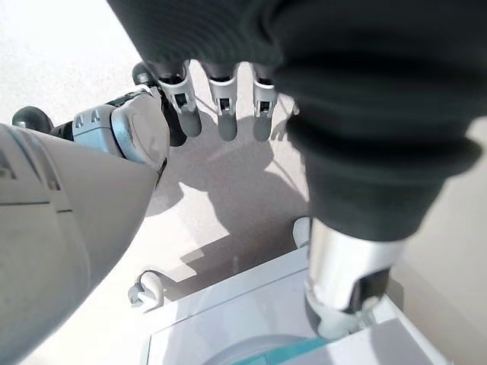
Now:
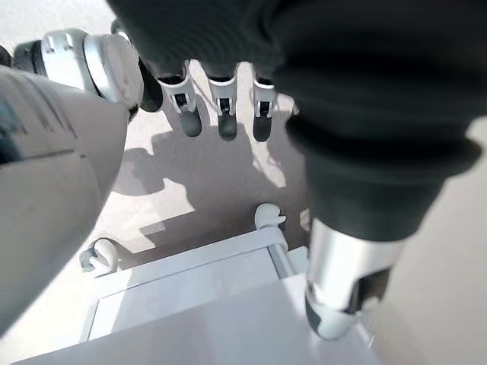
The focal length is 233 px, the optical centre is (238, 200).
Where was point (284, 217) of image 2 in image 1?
hidden
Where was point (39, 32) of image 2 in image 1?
[71, 92]
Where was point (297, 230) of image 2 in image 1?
hidden
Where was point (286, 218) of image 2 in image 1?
hidden
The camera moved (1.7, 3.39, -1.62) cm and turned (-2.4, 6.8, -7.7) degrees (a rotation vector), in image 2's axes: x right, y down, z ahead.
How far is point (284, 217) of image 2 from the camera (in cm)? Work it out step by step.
In image 1: hidden, so can't triangulate
Depth by eye ~ 80.0 cm
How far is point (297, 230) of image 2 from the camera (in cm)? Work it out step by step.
In image 1: hidden, so can't triangulate
Depth by eye ~ 85.7 cm
